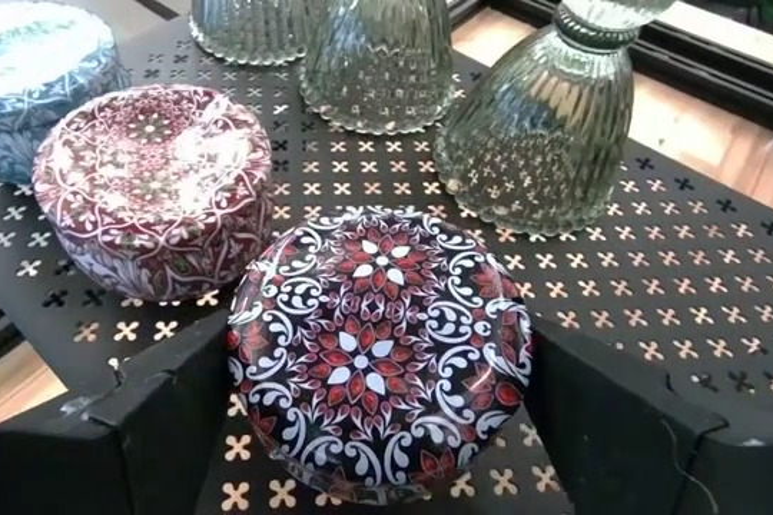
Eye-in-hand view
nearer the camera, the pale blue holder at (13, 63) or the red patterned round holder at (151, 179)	The red patterned round holder.
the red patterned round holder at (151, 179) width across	5.5 cm.
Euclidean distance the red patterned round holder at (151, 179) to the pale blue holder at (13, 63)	6.5 cm.
